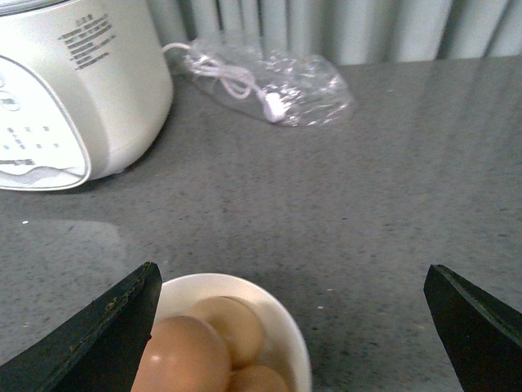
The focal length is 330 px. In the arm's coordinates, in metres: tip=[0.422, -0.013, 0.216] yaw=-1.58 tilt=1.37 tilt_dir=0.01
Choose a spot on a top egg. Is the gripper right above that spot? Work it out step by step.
Top egg: at (183, 359)
Going straight down, the gripper lands at: (295, 382)
Gap right in the picture ≈ -0.046 m
Gap up in the picture ≈ -0.003 m
Picture right, in the arm's axes = (cos(yaw), sin(yaw)) = (cos(-1.58), sin(-1.58)) = (-0.009, -1.000)
Picture up, in the arm's axes = (-sin(yaw), cos(yaw)) = (1.000, -0.009)
Move = gap right * picture right + gap up * picture up = -0.046 * (-0.009, -1.000) + (-0.003) * (1.000, -0.009) = (-0.003, 0.046) m
Target = tip + move = (0.422, -0.013) + (-0.003, 0.046) = (0.419, 0.033) m
Length of the move = sqrt((-0.003)^2 + 0.046^2) = 0.046 m
Lined up (within 0.02 m)? 0.046 >= 0.02, so no
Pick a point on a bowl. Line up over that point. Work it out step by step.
Bowl: at (285, 334)
Going straight down, the gripper lands at: (295, 382)
Gap right in the picture ≈ -0.003 m
Gap up in the picture ≈ 0.024 m
Picture right, in the arm's axes = (cos(yaw), sin(yaw)) = (cos(-1.58), sin(-1.58)) = (-0.009, -1.000)
Picture up, in the arm's axes = (-sin(yaw), cos(yaw)) = (1.000, -0.009)
Move = gap right * picture right + gap up * picture up = -0.003 * (-0.009, -1.000) + 0.024 * (1.000, -0.009) = (0.024, 0.003) m
Target = tip + move = (0.422, -0.013) + (0.024, 0.003) = (0.446, -0.010) m
Length of the move = sqrt(0.024^2 + 0.003^2) = 0.024 m
Lined up already (within 0.02 m)? 0.024 >= 0.02, so no
